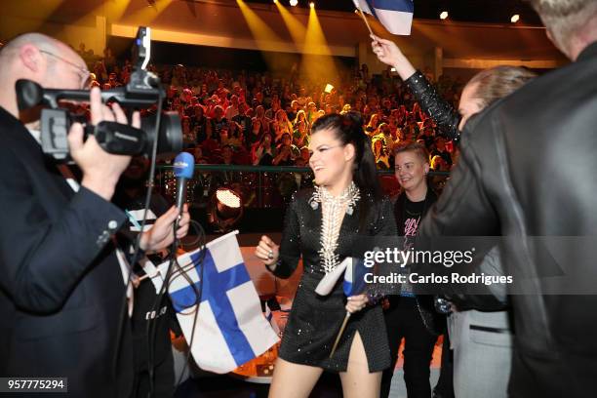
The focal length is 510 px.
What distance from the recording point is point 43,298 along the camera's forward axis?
4.62 feet

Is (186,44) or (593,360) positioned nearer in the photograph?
(593,360)

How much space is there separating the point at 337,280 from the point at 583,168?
149cm

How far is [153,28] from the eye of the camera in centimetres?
1554

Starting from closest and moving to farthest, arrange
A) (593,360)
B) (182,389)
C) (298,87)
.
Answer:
(593,360) < (182,389) < (298,87)

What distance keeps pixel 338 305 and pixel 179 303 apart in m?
0.81

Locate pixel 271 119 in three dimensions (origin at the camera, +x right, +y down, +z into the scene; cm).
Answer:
(-58, -171, 1087)

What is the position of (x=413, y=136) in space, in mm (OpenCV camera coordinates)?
(2738, -1503, 12086)

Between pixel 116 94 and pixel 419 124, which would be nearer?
pixel 116 94

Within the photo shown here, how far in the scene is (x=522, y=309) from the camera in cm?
119

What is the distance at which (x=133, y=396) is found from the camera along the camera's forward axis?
2.12 metres

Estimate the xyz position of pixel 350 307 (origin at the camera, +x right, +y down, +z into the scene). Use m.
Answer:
(0.25, 0.52, 2.40)

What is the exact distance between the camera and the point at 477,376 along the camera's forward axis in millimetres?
2008

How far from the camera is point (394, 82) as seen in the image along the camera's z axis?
15.6 metres

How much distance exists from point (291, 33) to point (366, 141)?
15.1m

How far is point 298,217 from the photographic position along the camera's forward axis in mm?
2750

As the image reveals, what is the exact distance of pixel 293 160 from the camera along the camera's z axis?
903 cm

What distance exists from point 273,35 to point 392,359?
15.2 m

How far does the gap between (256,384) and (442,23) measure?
53.4 feet

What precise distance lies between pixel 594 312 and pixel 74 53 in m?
1.77

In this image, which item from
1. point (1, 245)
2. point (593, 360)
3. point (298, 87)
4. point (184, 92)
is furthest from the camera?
point (298, 87)

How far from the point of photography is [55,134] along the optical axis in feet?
4.55
